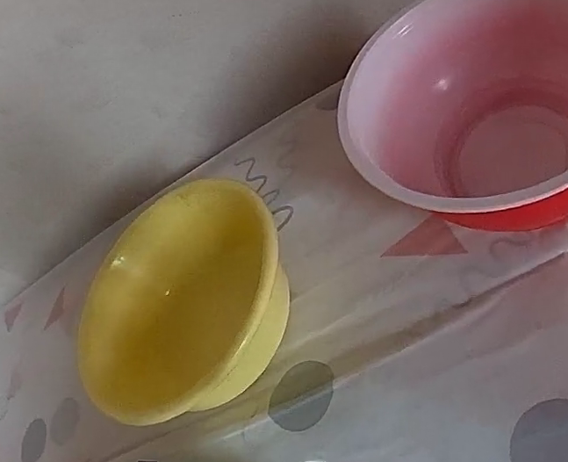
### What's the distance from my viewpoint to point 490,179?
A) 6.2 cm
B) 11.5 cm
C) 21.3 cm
C)

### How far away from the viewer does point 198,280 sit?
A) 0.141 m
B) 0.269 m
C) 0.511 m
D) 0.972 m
B)

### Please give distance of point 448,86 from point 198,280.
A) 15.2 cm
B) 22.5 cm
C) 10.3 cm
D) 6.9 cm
A)

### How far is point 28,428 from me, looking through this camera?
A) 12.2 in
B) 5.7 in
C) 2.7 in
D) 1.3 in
A)

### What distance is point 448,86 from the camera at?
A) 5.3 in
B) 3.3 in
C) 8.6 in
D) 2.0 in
C)

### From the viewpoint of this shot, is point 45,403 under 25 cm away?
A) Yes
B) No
B)

